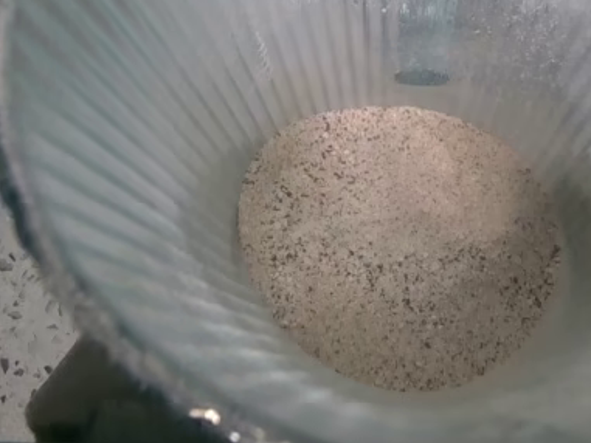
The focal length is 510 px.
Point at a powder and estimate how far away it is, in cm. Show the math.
Position in the image: (397, 230)
Edges: (242, 248), (559, 248)
Apparent size = 559 − 242 = 317 px
Physical size ≈ 8.4 cm
Depth = focal length × physical size / apparent size = 510 × 8.4 / 317 = 13.5 cm
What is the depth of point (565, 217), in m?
0.14
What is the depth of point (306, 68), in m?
0.14
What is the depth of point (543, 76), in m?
0.13
